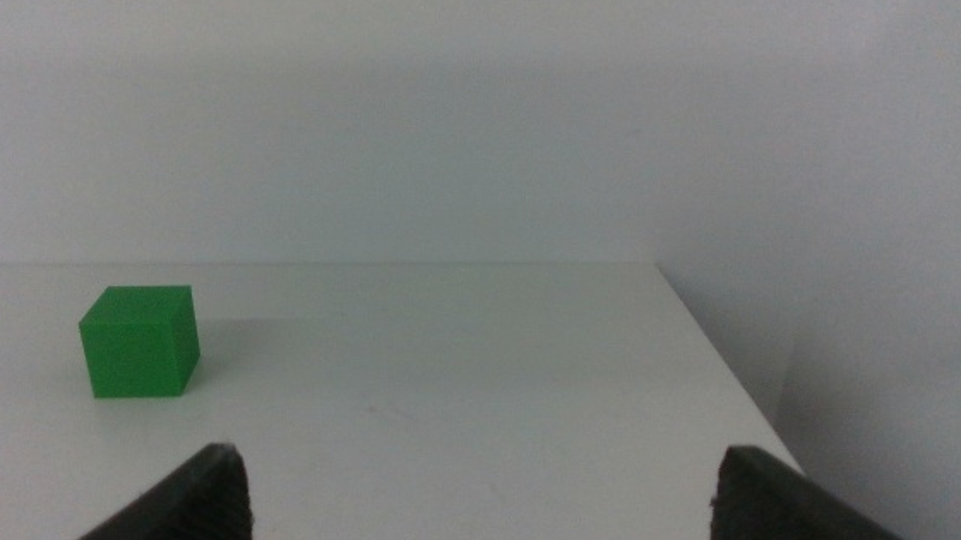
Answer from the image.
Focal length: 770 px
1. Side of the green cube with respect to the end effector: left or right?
Left
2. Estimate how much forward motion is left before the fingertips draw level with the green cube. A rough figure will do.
12 in
